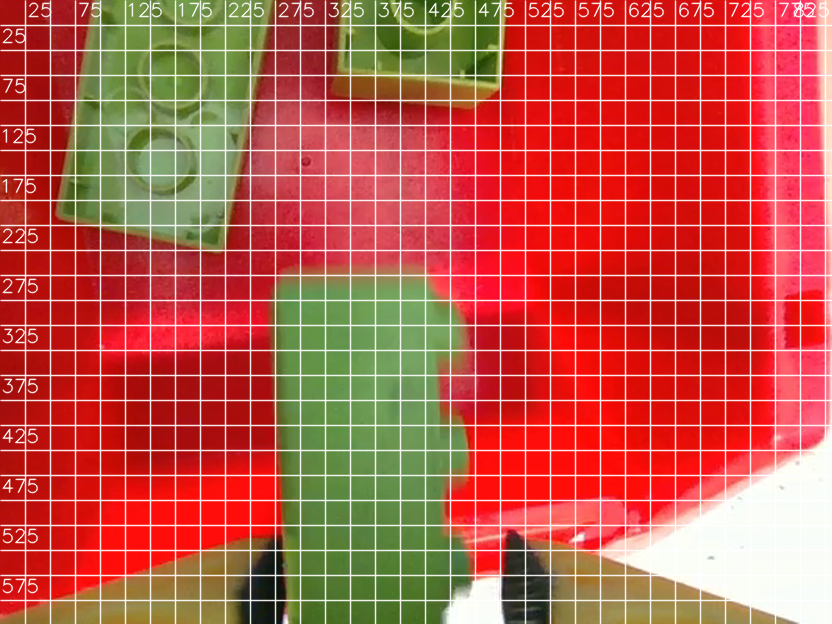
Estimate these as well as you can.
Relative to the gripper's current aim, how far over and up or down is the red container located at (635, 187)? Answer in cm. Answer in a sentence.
It needs 3.9 cm to the right and 4.6 cm up.
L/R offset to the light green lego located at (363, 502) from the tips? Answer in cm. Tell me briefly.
Just about 0.4 cm to the left.
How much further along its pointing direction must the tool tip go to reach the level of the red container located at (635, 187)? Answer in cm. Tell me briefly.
Roughly 3.8 cm.
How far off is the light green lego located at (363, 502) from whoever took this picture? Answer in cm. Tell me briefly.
Roughly 7.1 cm from the viewpoint.
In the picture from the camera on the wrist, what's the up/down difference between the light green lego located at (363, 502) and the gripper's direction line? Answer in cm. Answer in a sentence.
Offset is 2.4 cm up.
